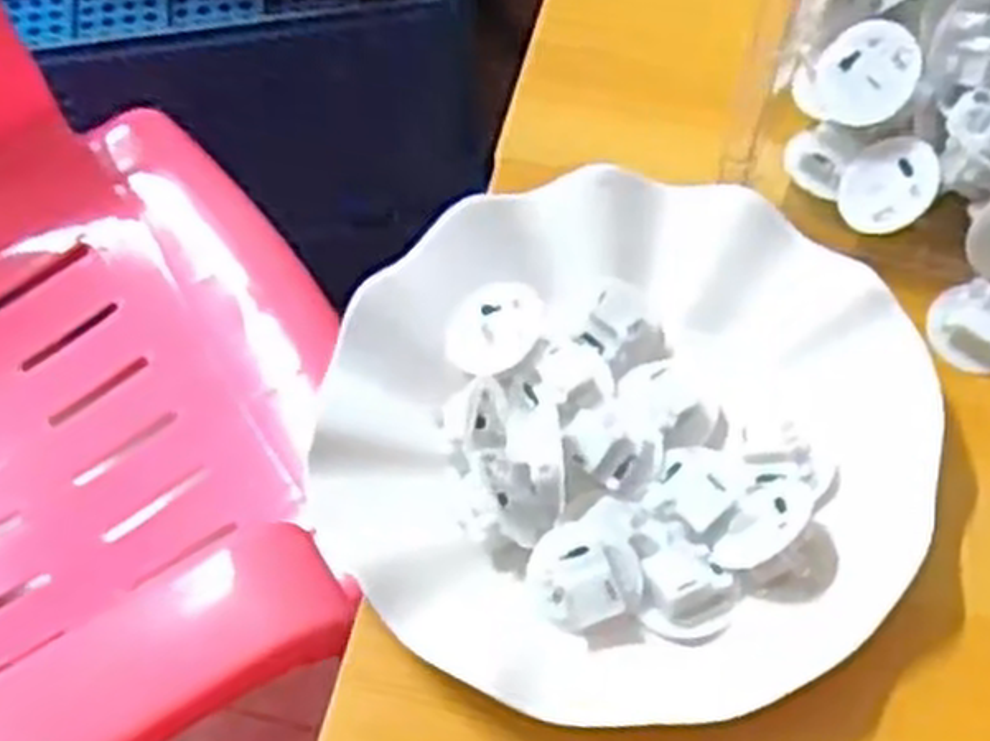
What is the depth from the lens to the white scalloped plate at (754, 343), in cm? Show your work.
Opposite edges: (314, 443), (944, 443)
True size across the view ≈ 19.6 cm
Size in the image = 944 - 314 = 630 px
Focal length ≈ 1240 px
Depth = focal length · true size / size in the image = 1240 · 19.6 / 630 = 38.6 cm
